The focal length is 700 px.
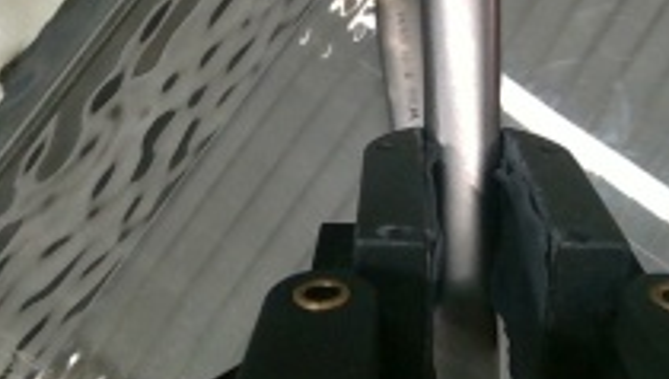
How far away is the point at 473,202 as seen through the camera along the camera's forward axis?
3.67 inches

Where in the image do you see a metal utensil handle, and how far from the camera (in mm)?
(450, 23), 89 mm

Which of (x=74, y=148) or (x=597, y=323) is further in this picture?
(x=74, y=148)

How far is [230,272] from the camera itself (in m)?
0.184

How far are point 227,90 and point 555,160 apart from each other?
0.353ft

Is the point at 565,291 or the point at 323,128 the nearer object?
the point at 565,291

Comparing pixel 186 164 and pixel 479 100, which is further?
pixel 186 164

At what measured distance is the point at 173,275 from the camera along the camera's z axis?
18.6 centimetres

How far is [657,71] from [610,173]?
3.1 centimetres

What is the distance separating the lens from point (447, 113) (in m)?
0.092

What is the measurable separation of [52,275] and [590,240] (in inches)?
4.92

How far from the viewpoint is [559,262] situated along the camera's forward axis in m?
0.072

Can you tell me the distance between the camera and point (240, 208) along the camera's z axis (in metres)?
0.185

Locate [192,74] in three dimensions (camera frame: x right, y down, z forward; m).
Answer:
(-0.031, -0.026, 0.156)

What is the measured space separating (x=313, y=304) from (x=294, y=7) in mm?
126

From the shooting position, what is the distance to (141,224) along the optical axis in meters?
0.184

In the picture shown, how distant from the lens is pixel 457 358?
0.307ft

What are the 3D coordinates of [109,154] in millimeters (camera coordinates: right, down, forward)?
(-46, -7, 146)
